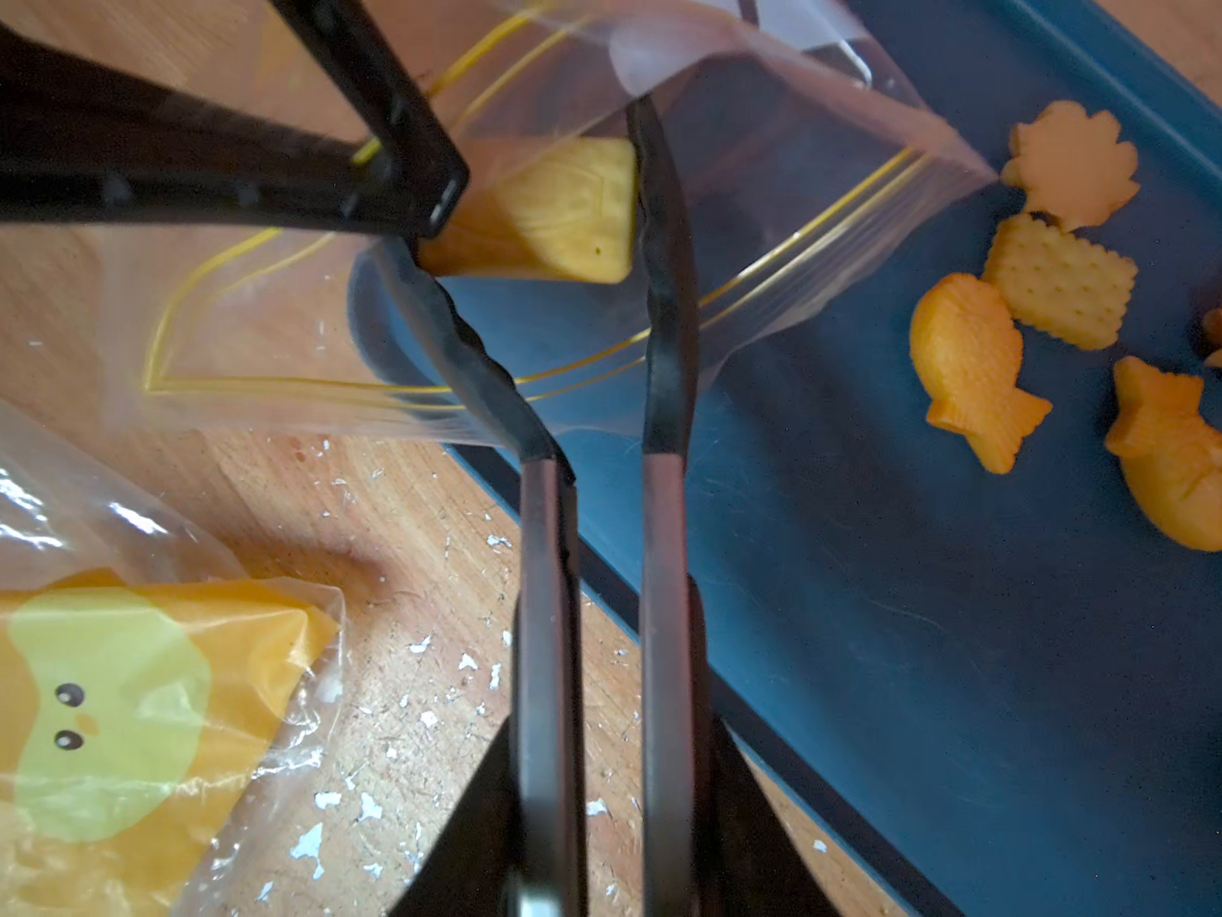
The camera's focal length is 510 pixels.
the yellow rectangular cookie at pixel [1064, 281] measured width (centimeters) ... 3
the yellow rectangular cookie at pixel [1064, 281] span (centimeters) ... 5
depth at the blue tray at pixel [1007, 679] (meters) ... 0.18
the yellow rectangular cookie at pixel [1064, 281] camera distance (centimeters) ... 18
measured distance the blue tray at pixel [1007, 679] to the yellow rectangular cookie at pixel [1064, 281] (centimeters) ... 13
